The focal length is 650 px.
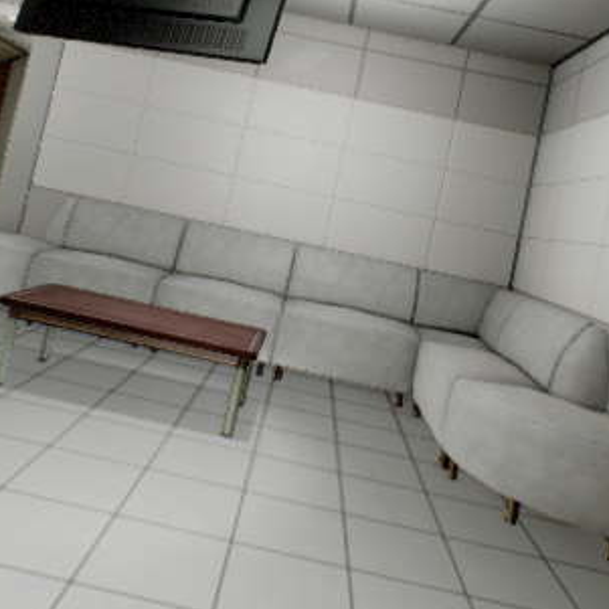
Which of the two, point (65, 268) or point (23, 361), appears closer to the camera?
point (23, 361)

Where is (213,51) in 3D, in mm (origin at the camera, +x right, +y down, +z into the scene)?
(-430, -1202, 2883)

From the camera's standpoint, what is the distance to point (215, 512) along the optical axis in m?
3.18

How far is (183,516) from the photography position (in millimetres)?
3078

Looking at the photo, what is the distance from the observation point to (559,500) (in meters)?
3.59

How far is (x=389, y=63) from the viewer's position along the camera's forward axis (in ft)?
19.7

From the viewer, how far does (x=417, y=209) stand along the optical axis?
621 cm

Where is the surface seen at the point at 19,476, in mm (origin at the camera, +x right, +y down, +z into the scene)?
(-1262, 717, 3091)

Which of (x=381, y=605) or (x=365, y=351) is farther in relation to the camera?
(x=365, y=351)

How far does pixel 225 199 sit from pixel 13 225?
6.83 feet

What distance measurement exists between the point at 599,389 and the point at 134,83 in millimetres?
4799

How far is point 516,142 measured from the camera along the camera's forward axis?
6.10 metres

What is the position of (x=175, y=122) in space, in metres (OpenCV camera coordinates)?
(-1.27, -1.81, 6.13)

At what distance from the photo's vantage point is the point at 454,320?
608 cm

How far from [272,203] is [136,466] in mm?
3336

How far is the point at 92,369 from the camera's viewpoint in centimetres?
480

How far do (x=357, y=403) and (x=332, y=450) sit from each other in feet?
3.90

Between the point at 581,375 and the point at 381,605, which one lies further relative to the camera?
the point at 581,375

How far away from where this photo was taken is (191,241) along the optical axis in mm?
6071

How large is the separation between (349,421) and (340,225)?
6.75ft

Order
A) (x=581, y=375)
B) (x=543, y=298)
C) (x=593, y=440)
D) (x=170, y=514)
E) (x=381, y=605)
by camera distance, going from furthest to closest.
(x=543, y=298), (x=581, y=375), (x=593, y=440), (x=170, y=514), (x=381, y=605)

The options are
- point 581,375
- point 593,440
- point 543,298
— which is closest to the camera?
point 593,440

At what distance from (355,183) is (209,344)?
2820 millimetres
